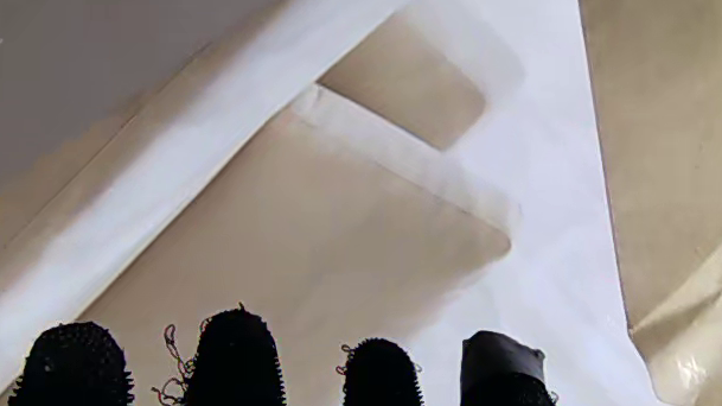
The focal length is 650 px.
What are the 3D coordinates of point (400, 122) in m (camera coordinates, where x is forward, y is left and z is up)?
(0.546, -0.034, 0.066)

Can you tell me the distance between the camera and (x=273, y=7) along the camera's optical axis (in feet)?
1.765

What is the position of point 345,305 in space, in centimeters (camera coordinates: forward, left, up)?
(51.9, 1.1, -8.3)

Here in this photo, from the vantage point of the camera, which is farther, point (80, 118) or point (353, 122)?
point (353, 122)

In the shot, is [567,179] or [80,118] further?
[567,179]

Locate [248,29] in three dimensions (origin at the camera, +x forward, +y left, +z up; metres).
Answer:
(0.535, 0.088, 0.138)

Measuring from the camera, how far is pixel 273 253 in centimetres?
53.0

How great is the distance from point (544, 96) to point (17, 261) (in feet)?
1.476

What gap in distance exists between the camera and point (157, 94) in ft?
1.709

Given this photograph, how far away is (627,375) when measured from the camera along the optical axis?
508 mm

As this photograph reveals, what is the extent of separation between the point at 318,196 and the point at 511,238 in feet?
0.534

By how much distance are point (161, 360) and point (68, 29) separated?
27.0 cm

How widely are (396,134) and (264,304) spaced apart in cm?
17.5

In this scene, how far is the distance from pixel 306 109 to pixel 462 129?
0.132 meters

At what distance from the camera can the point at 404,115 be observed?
547 mm

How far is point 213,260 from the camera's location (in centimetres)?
53.2

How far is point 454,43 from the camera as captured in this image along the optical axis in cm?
56.2

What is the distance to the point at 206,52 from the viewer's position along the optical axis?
0.520m

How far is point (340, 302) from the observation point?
0.520m

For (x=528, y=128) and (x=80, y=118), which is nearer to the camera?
(x=80, y=118)

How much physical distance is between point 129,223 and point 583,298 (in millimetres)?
373
